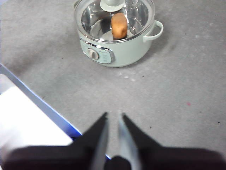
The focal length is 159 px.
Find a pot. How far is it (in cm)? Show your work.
Position in the image: (127, 53)
Endpoints: (78, 33), (161, 33)
Span in the image = 161 - 78 = 83 px
True span: about 23.7 cm
Distance from the camera = focal length * true span / span in the image = 159 * 23.7 / 83 = 45.4 cm
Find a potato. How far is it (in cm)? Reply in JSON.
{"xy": [119, 25], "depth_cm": 49.1}
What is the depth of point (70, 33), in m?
0.632
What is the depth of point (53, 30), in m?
0.646
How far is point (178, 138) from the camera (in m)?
0.424
